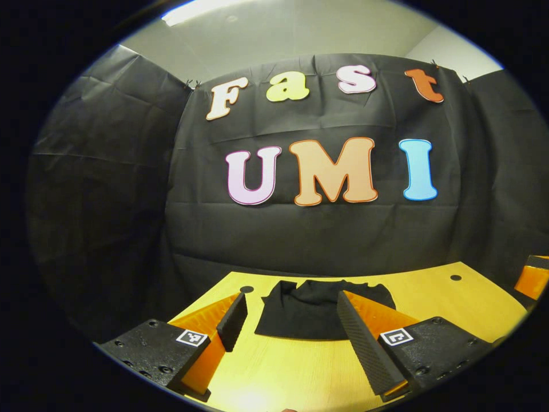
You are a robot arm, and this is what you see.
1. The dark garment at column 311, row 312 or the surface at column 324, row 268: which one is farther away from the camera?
The surface at column 324, row 268
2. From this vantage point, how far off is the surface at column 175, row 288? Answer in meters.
0.890 m
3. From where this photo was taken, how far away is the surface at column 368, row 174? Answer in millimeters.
620 mm
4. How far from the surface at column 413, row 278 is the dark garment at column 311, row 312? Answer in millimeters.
407 mm
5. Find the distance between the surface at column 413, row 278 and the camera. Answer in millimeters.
461 mm
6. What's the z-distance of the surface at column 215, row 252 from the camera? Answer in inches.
33.0 in
